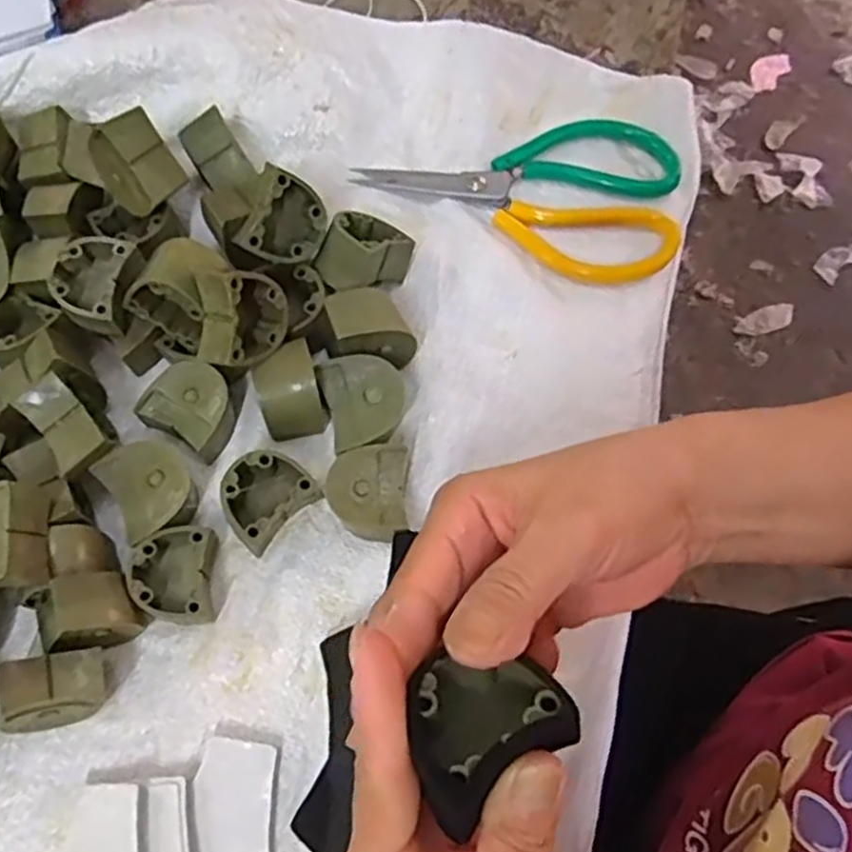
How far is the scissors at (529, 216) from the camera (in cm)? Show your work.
Edges: (349, 176), (681, 176)
Physical span across the line of sight ≈ 20.0 cm
Apparent span = 681 - 349 = 332 px
Focal length ≈ 760 px
Distance from the camera = focal length · physical span / apparent span = 760 · 20.0 / 332 = 45.8 cm
